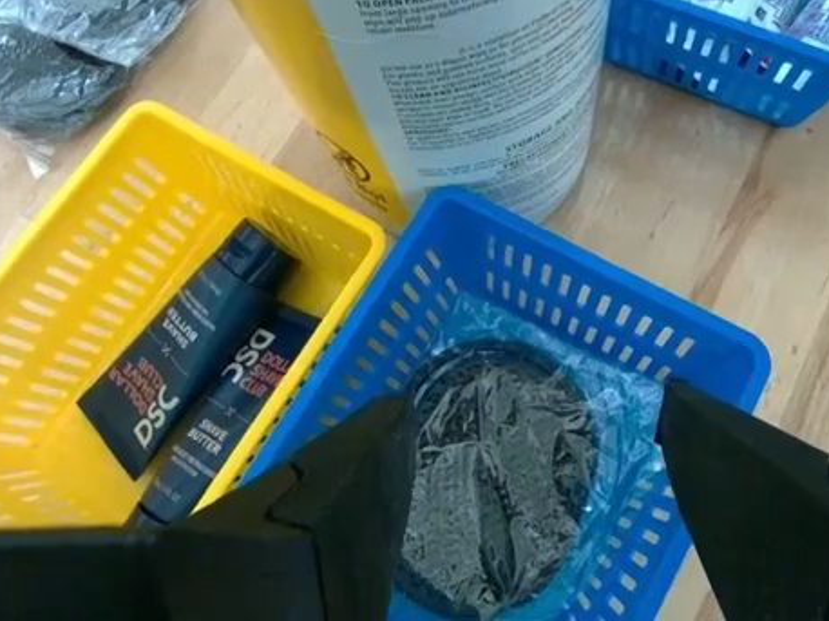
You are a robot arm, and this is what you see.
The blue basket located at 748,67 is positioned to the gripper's right.
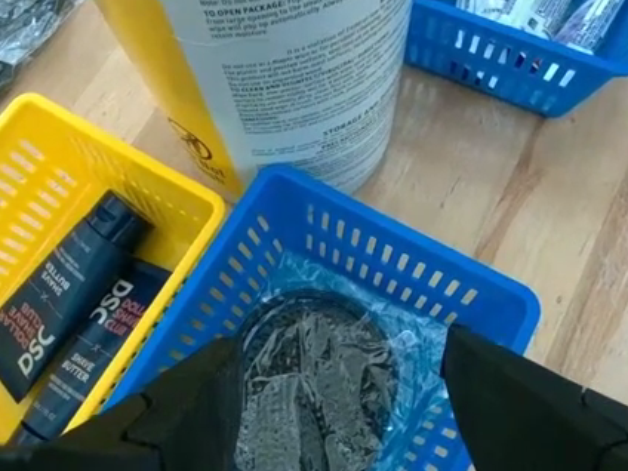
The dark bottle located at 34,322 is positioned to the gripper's left.
